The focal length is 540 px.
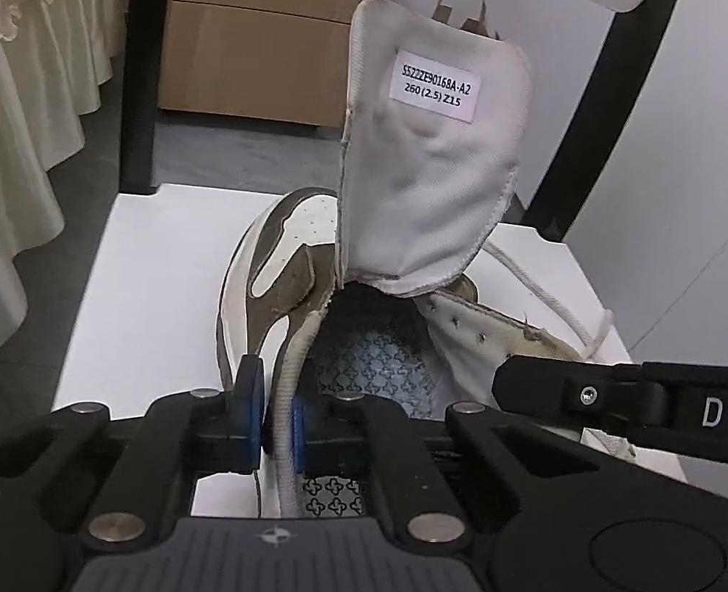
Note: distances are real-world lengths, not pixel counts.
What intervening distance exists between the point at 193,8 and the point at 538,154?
0.690m

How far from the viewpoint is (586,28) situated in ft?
2.672

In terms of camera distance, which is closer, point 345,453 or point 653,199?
point 345,453

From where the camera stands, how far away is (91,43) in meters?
0.678

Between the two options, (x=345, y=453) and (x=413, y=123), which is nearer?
(x=345, y=453)

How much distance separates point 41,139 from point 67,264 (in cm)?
21.7

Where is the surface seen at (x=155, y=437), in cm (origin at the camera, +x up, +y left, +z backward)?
(-2.4, 3.3, -8.2)

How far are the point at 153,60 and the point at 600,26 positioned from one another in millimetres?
807

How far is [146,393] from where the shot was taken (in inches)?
9.03

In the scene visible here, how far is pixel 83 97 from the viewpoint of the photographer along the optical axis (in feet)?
2.306

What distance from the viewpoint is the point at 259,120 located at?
1.085m

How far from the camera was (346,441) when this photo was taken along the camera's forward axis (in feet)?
0.326

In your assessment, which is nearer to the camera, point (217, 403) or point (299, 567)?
point (299, 567)

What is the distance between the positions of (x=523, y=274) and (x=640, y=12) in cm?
20.1

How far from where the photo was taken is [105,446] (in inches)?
3.24

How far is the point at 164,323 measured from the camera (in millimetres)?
258

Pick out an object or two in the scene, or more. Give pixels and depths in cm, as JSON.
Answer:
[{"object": "white chair seat", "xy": [152, 278], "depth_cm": 27.4}]

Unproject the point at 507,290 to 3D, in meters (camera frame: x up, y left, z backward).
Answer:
(0.002, -0.096, -0.356)
